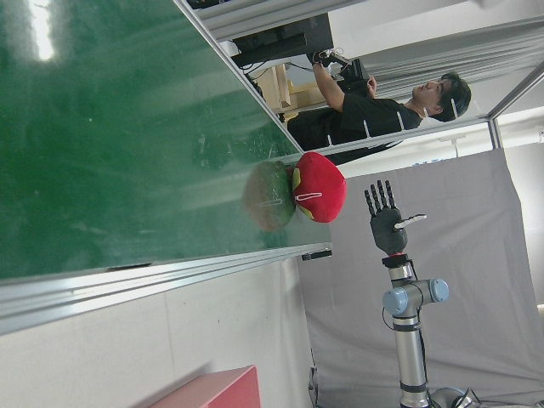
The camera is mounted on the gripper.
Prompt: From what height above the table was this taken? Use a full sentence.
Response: The lens's height over the table is 0.14 m.

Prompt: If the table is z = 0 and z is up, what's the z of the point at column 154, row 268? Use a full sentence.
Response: Measured up from the table, the point at column 154, row 268 is at 0.00 m.

